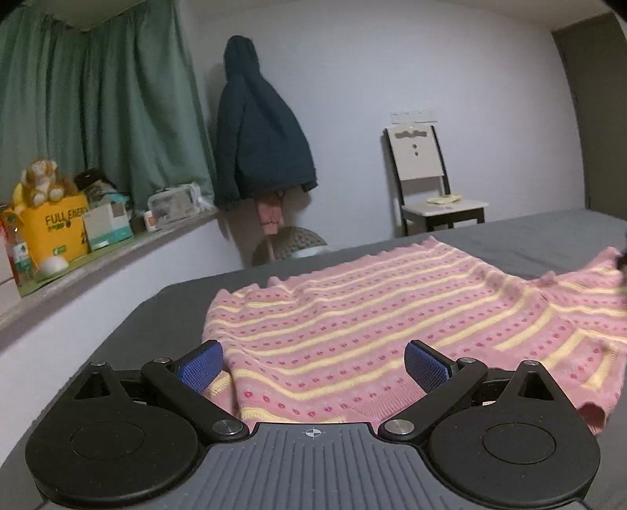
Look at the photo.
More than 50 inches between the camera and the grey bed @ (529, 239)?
no

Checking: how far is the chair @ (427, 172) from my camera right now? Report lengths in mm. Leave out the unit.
1750

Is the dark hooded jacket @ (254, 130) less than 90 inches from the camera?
yes

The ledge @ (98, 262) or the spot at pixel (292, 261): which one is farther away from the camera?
spot at pixel (292, 261)

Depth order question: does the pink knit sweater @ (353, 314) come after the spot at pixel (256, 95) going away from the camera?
no

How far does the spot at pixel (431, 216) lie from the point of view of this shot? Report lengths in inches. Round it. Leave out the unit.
54

